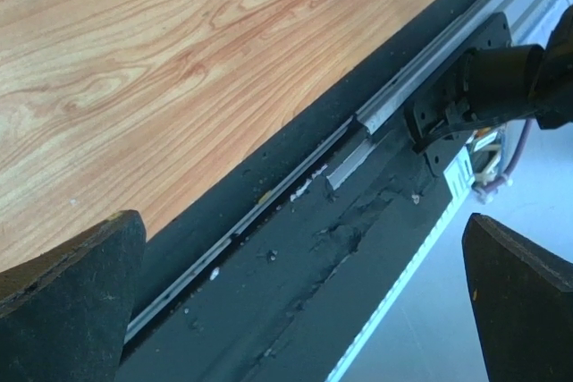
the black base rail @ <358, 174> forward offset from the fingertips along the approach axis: 0.167 m
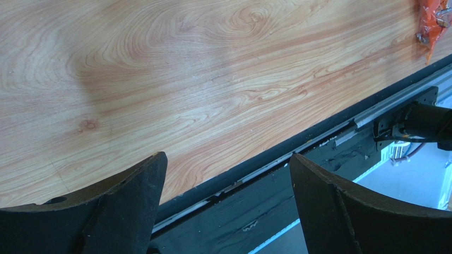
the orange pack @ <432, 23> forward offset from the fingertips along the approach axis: 0.297 m
